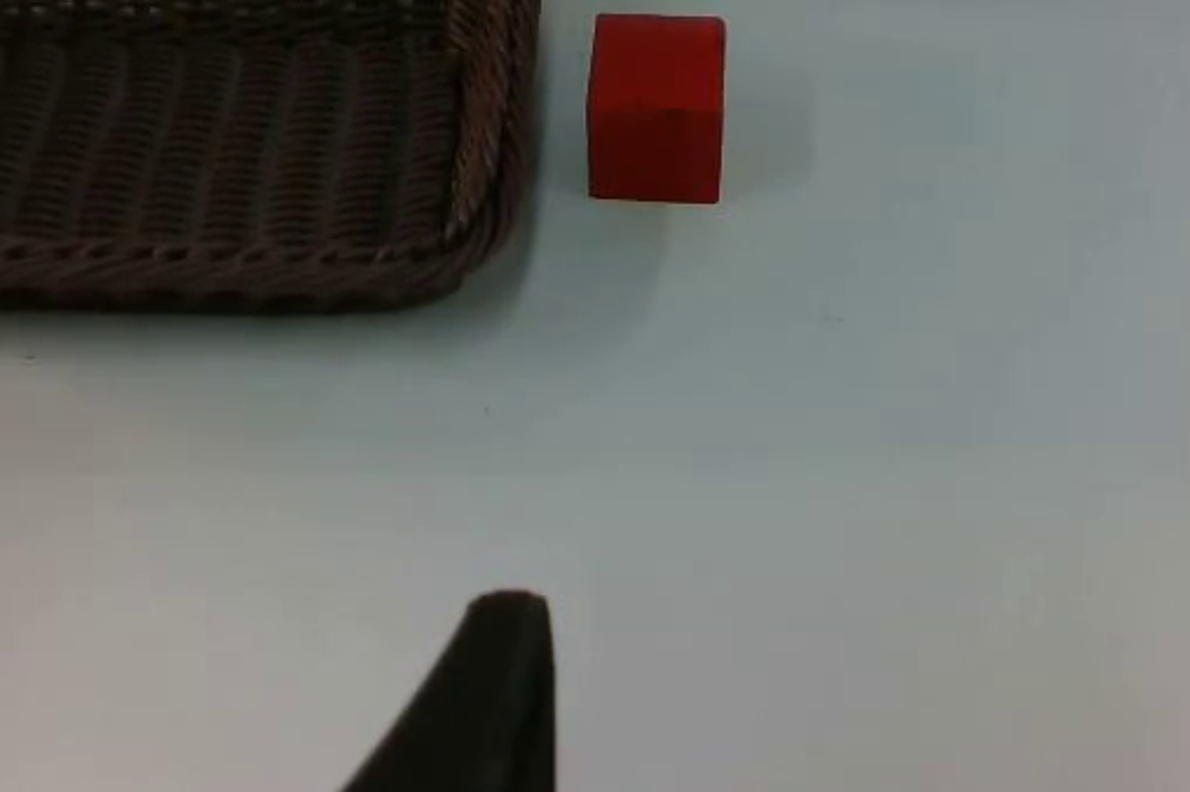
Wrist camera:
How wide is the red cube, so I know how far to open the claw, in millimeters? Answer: 47
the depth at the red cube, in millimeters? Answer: 488
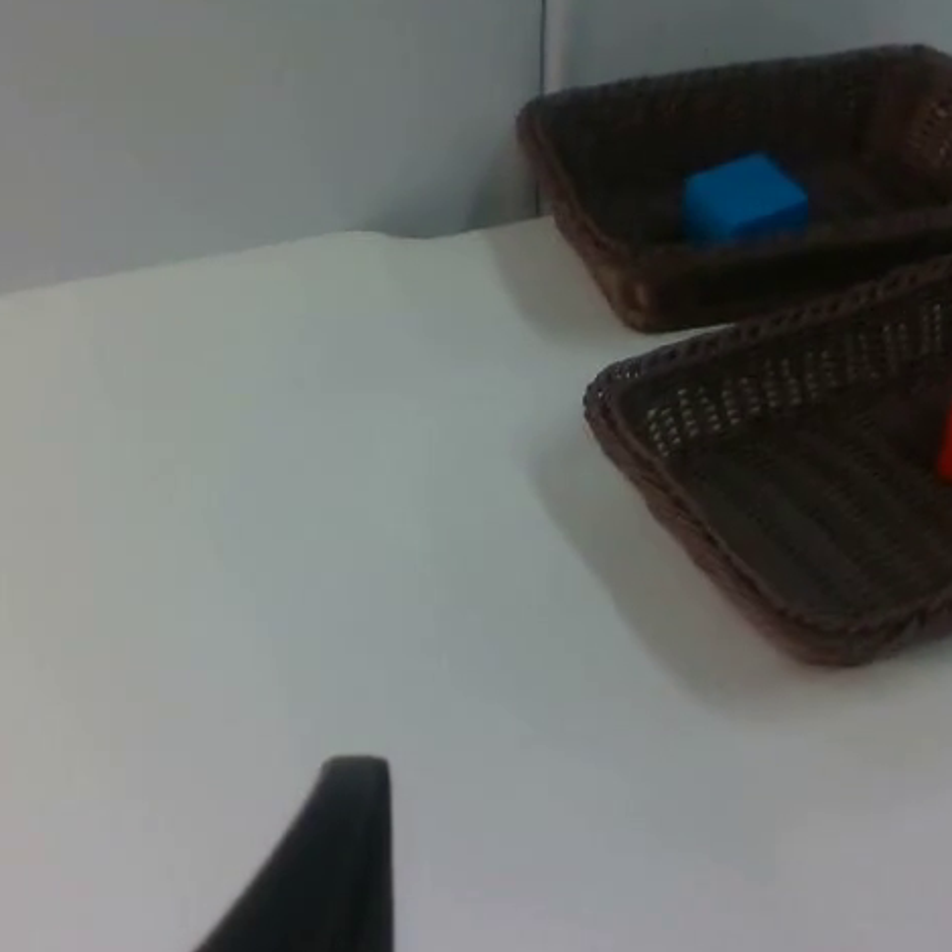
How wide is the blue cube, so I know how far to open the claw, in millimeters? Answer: 63
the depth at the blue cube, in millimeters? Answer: 688
